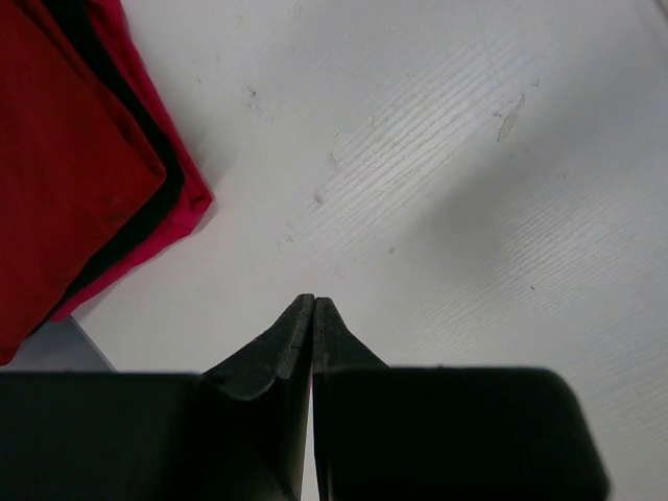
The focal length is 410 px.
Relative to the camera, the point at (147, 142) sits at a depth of 26 centimetres.
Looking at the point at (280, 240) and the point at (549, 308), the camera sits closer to the point at (549, 308).
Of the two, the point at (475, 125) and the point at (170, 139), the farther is the point at (170, 139).
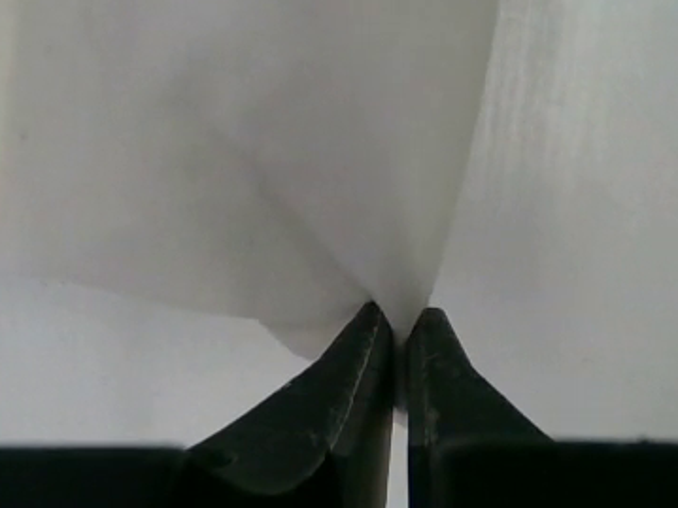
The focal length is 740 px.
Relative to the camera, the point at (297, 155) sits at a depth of 22 centimetres.
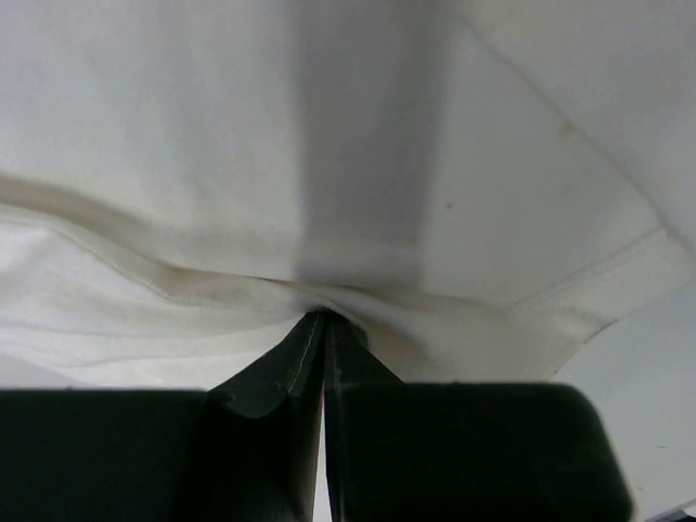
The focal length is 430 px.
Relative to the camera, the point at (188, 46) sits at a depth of 9 centimetres.
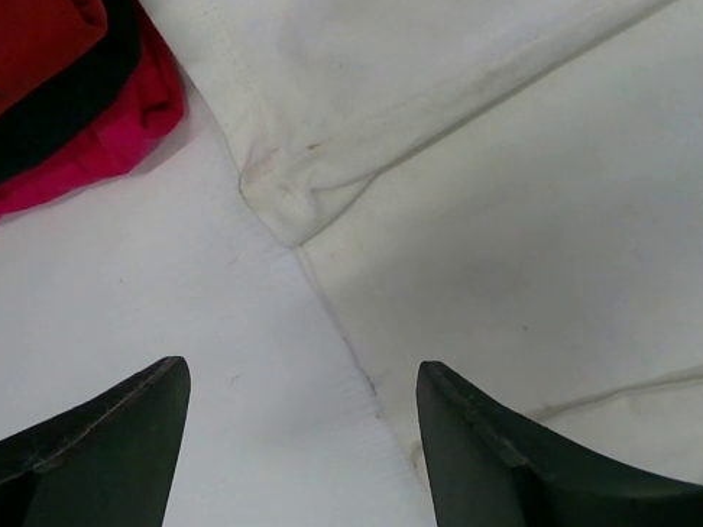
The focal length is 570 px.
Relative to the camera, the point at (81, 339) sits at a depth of 26 centimetres.
